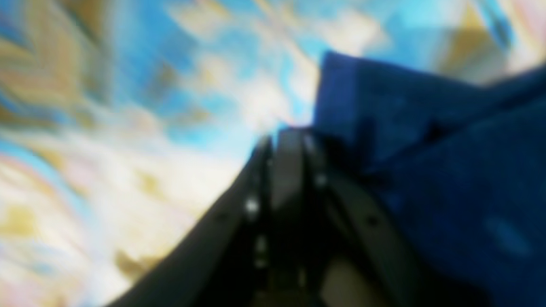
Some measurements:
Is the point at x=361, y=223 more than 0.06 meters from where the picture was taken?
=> yes
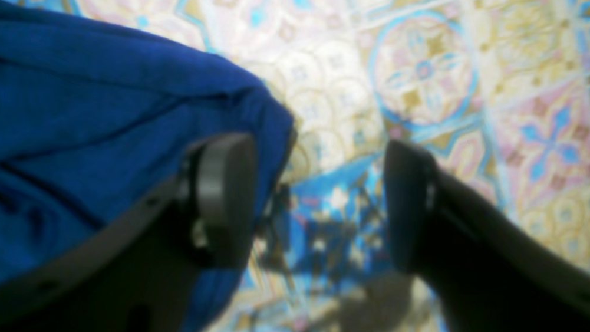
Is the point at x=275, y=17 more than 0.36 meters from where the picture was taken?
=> no
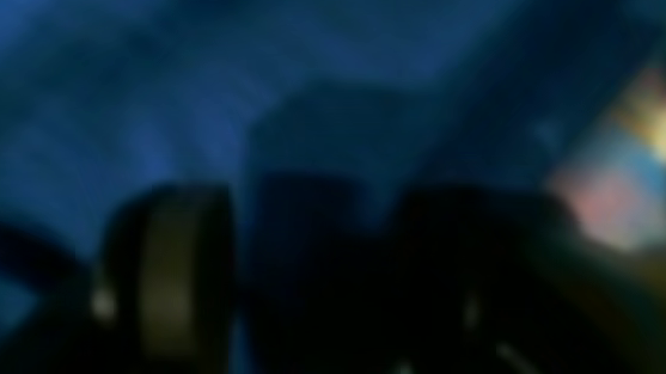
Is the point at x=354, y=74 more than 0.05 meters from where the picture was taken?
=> yes
